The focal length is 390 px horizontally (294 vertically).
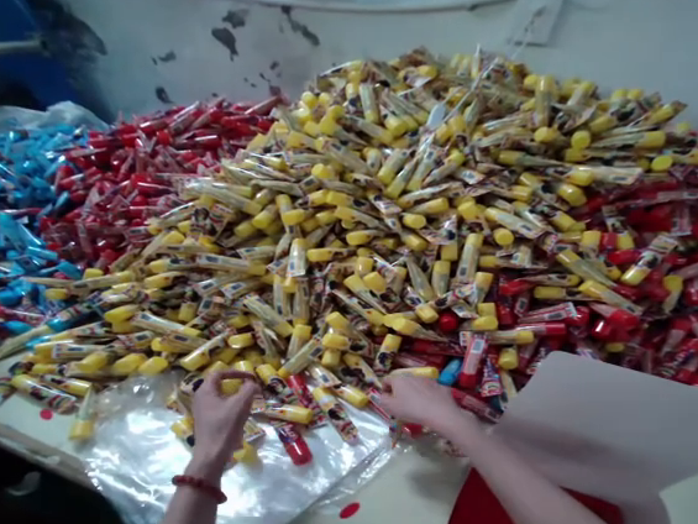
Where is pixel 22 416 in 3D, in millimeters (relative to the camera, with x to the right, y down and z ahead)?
(-486, 304, 539)

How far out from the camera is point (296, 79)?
1240 mm

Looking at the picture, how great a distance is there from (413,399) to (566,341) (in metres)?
0.37

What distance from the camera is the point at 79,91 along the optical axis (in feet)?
5.01

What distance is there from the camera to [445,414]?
0.35m

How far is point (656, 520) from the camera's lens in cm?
32.3

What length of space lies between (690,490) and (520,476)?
37.4 cm

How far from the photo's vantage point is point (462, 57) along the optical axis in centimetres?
96.7

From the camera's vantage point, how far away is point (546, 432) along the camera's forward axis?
13.03 inches

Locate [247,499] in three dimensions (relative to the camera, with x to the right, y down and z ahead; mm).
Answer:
(-125, 376, 399)

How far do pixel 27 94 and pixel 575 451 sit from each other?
75.03 inches

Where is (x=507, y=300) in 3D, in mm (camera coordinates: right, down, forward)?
(262, 86, 626)

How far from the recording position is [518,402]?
0.34 m

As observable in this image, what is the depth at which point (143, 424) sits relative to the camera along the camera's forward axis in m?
0.50

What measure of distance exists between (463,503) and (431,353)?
0.29 m

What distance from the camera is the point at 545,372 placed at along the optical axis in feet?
1.02
